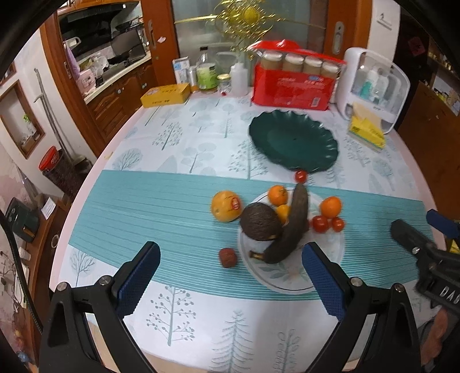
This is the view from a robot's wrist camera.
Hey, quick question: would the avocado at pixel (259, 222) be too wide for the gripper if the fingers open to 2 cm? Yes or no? yes
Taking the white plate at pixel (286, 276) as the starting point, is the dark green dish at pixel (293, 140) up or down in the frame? up
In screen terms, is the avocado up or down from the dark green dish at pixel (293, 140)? down
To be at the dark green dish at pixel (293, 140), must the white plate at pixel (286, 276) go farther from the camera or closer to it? farther
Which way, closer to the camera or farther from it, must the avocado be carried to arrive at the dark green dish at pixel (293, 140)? farther
